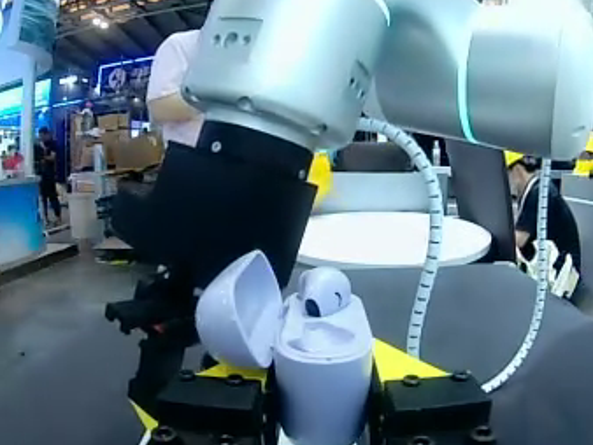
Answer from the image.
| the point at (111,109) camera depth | 16 feet |
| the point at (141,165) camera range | 10 feet |
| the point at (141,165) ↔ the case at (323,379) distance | 11 feet |
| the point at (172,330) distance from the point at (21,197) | 10 feet |
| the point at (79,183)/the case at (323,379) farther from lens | the point at (79,183) |
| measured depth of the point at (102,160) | 11 feet |
